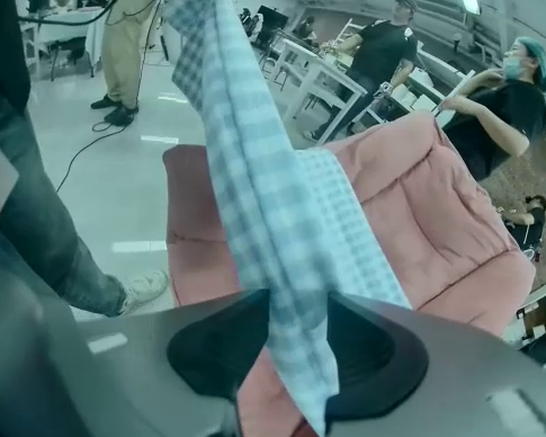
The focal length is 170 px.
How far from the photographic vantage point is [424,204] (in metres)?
0.361

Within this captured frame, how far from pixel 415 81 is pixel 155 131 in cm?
310.9

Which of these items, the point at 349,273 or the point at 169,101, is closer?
the point at 349,273

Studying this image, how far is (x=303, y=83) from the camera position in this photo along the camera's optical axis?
1036 millimetres

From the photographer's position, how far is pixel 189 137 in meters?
1.099

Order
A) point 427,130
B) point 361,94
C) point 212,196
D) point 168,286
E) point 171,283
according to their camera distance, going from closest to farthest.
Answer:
point 212,196 → point 171,283 → point 427,130 → point 168,286 → point 361,94

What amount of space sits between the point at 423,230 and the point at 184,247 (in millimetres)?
595

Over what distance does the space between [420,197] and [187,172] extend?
551mm

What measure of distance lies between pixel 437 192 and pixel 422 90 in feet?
8.653

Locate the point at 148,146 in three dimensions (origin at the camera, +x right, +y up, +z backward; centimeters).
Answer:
(-79.5, 42.9, -91.9)

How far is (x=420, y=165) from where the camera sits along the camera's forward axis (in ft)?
1.220

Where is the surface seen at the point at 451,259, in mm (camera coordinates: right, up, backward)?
(479, -122, -306)

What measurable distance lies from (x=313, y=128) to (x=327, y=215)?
7.031 ft

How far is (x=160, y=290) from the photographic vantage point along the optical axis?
0.606 meters

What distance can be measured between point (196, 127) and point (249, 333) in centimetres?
144.4

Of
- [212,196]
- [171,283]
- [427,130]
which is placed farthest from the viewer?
[427,130]

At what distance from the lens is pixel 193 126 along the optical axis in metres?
1.167

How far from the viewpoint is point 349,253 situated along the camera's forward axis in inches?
10.47

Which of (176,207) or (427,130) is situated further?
(427,130)

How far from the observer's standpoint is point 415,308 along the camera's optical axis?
32.6cm

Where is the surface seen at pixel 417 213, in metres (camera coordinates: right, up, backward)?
(0.409, 0.010, -0.382)

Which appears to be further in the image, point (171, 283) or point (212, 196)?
point (171, 283)

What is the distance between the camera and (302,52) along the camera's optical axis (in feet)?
3.055
